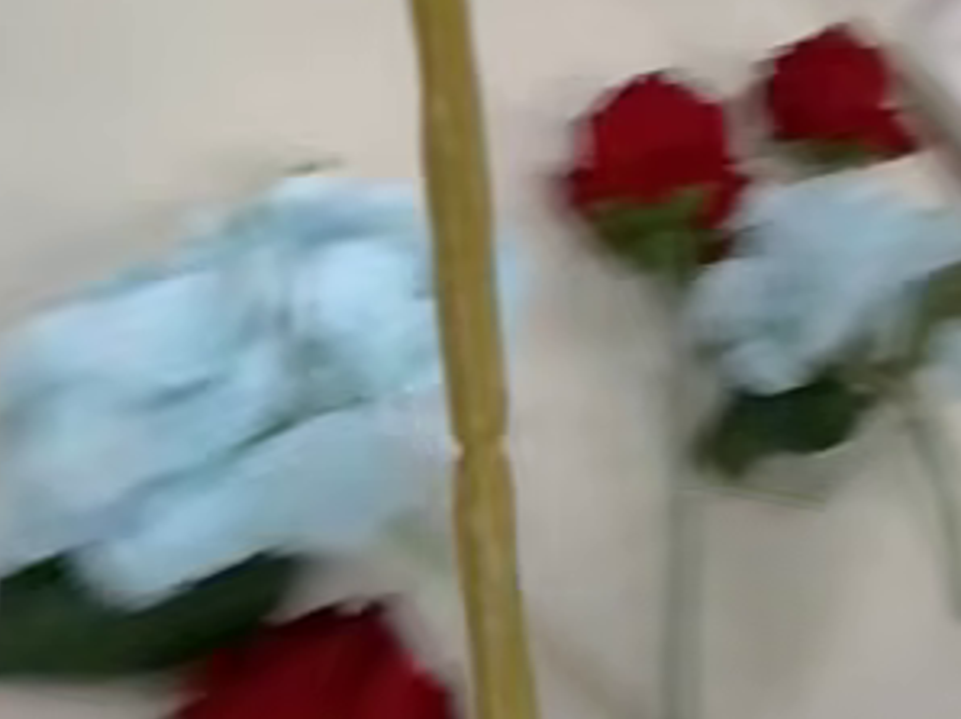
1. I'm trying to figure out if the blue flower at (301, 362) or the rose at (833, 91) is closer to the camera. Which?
blue flower
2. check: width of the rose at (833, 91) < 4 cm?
No
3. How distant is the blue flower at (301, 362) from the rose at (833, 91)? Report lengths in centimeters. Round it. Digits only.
39
